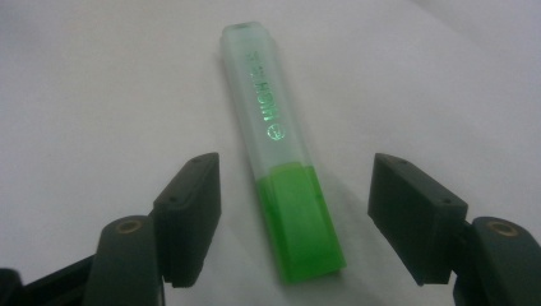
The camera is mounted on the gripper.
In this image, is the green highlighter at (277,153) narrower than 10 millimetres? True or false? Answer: false
